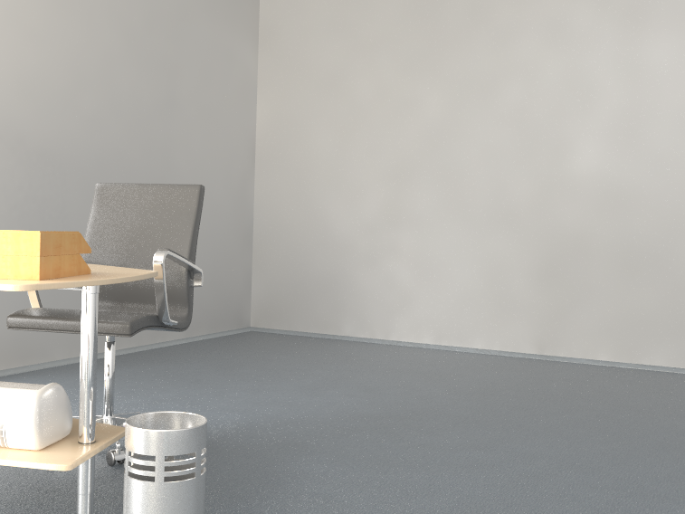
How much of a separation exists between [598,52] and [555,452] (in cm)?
333

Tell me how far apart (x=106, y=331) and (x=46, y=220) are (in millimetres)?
2229

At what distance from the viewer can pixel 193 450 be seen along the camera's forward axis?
201cm

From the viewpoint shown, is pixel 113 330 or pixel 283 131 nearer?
pixel 113 330

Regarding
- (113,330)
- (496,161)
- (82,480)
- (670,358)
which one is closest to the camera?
(82,480)

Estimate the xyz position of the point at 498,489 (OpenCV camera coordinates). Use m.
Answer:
(0.53, 0.80, 2.78)

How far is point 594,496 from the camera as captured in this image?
2739 millimetres

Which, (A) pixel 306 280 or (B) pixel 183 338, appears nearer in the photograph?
(B) pixel 183 338

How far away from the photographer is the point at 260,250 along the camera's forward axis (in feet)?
22.3

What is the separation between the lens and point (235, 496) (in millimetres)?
2601

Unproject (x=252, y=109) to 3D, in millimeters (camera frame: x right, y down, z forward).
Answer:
(-755, -1238, 6733)

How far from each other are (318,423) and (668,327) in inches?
115

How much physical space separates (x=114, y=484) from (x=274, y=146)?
4.39m

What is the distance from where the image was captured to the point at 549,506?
8.59ft

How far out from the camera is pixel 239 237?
21.8 ft

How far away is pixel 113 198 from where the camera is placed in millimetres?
3378

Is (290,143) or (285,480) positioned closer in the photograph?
(285,480)

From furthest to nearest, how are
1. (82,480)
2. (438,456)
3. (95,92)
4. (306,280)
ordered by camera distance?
(306,280) > (95,92) > (438,456) > (82,480)

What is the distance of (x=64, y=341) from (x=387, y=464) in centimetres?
268

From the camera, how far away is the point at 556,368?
5378 mm

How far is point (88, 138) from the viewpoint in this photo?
16.4ft

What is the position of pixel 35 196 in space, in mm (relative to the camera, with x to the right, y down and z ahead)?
(-1793, -352, 4650)

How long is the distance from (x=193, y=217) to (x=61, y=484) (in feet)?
3.79
